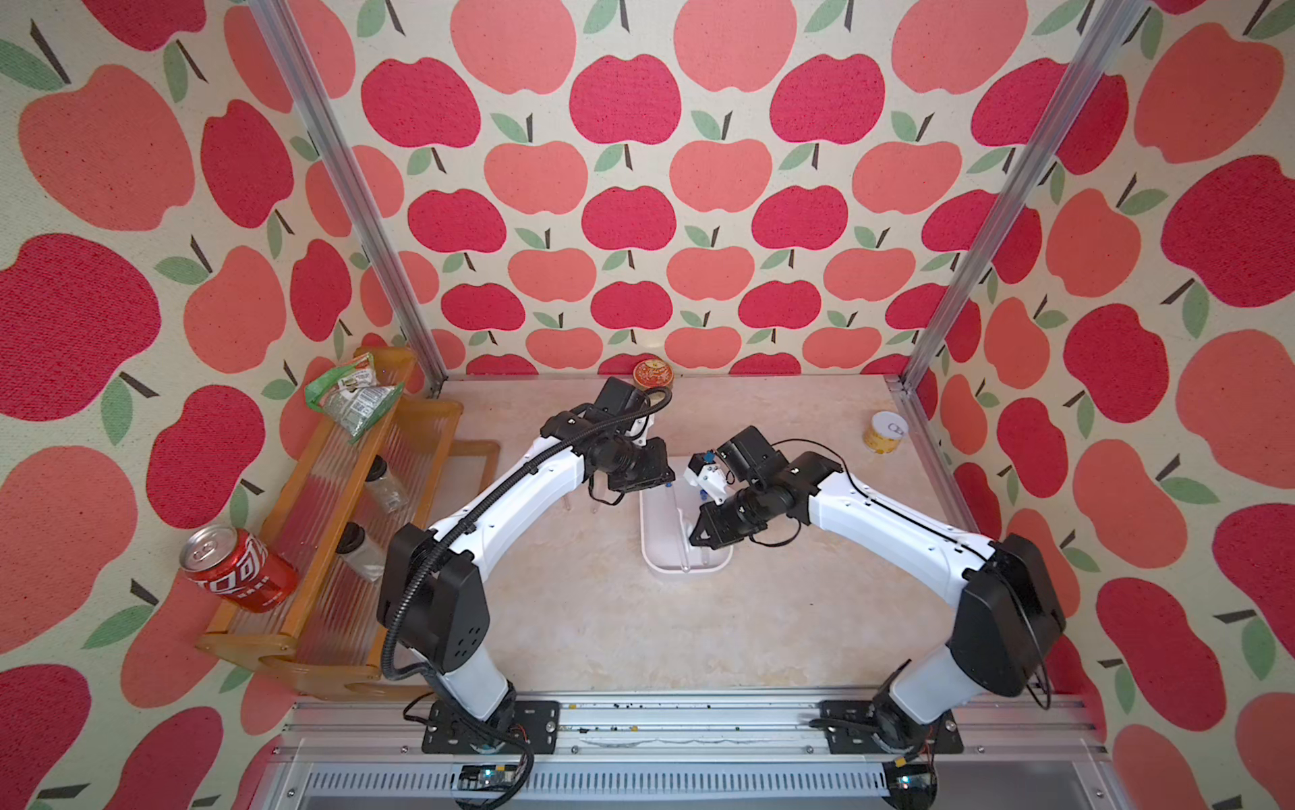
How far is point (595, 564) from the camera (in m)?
0.926
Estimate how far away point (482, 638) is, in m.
0.500
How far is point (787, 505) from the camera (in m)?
0.600
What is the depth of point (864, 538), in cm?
54.5
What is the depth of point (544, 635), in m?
0.845
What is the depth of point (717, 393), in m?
1.204
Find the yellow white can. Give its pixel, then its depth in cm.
(885, 430), 105.3 cm
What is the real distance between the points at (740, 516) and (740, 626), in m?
0.265
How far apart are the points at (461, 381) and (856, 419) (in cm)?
96.9
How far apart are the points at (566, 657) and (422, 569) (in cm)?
46.9
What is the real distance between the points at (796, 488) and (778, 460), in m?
0.082
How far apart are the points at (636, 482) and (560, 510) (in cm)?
30.9
